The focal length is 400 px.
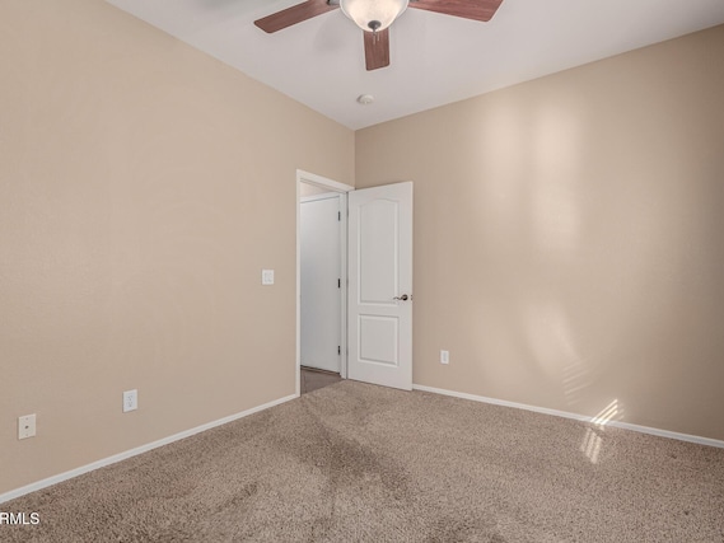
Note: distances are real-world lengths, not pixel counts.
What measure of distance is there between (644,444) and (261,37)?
12.1 ft

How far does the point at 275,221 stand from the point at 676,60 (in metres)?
3.12

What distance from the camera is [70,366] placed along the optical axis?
7.05 ft

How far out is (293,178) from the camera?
3.59 meters

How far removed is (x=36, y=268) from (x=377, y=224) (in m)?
2.76

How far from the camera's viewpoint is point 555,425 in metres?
2.95

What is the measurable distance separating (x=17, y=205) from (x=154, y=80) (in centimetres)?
115

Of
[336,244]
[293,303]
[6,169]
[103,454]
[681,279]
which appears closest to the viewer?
[6,169]

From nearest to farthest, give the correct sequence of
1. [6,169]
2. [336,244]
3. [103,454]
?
[6,169], [103,454], [336,244]

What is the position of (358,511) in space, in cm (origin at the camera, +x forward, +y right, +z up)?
(184, -2, -112)

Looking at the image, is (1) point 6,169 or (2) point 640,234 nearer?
(1) point 6,169

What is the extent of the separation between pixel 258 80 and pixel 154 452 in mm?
2855

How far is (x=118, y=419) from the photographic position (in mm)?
2359

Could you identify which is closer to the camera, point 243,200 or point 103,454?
point 103,454

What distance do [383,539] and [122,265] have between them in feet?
6.74

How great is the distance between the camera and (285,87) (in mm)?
3369

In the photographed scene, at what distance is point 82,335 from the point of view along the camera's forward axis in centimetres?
219

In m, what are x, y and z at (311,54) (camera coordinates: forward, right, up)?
(2.84, -0.37, 1.56)

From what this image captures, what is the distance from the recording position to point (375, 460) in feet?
7.73

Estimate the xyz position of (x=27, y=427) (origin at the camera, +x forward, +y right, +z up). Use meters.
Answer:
(1.98, -1.70, -0.79)

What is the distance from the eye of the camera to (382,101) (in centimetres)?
363

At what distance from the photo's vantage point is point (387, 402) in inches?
137

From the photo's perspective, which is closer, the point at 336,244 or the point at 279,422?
the point at 279,422
